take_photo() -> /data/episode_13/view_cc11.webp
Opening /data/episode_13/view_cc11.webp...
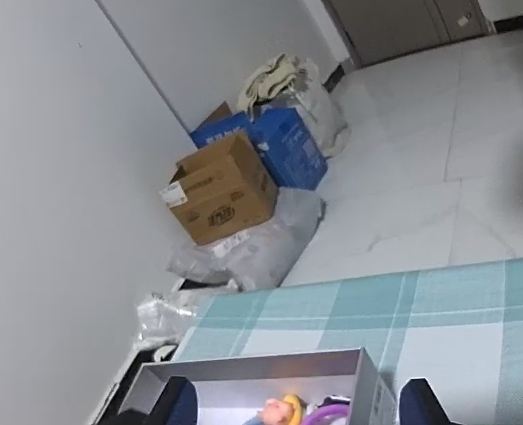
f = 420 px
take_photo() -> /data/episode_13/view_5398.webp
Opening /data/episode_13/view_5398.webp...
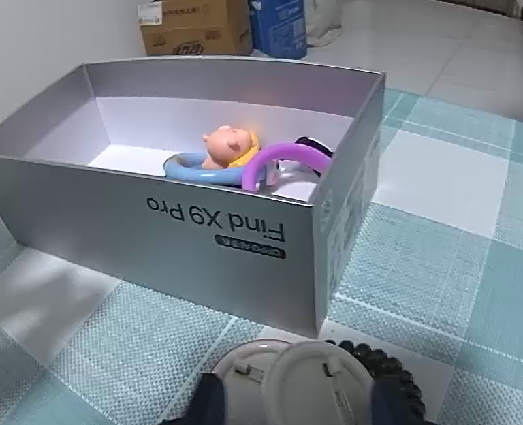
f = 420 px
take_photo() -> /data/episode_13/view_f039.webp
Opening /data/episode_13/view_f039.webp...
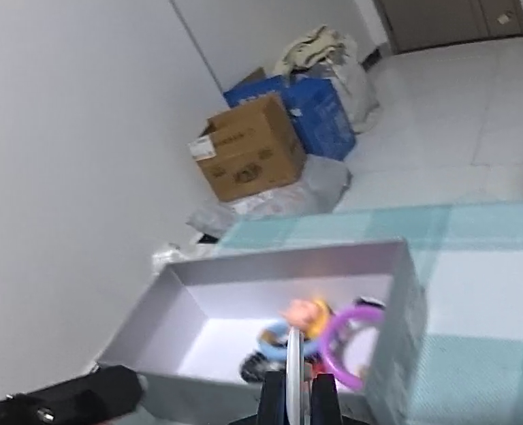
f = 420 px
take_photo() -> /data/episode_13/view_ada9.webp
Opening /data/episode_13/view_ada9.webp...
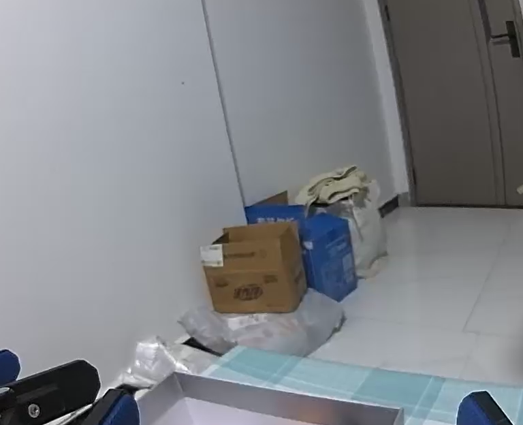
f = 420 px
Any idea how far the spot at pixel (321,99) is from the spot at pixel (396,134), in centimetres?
77.9 cm.
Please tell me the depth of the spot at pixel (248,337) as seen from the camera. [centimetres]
108.6 cm.
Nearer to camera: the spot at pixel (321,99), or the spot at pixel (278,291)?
The spot at pixel (278,291).
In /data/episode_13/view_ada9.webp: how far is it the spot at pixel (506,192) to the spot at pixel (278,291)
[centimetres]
170.7 cm.
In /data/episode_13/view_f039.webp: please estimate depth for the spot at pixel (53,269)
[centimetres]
93.5 cm.
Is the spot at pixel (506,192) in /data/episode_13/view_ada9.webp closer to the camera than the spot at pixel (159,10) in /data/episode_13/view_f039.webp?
No.
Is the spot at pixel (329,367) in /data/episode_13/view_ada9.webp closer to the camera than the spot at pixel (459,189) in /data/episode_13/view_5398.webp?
No.
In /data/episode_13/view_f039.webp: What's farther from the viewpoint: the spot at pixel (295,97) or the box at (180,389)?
The spot at pixel (295,97).
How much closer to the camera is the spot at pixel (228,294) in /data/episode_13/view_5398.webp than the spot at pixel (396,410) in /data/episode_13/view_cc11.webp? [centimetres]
7.6 cm.
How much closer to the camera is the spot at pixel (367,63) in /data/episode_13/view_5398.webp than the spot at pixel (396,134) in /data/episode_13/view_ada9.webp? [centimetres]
111.0 cm.
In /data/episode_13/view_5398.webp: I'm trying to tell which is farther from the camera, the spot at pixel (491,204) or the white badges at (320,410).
The spot at pixel (491,204).
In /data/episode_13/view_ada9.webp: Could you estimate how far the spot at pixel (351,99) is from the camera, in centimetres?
211.6 cm.
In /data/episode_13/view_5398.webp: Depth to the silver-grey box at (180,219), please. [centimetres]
13.0 cm.
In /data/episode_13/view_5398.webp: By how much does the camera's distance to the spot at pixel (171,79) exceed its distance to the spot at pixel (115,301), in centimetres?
4.6 cm.
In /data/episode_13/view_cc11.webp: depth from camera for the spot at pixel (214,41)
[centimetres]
157.7 cm.
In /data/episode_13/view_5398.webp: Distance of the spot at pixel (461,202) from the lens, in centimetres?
19.0 cm.
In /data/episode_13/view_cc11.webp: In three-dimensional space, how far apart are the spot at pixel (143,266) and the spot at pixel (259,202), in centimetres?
38.0 cm.
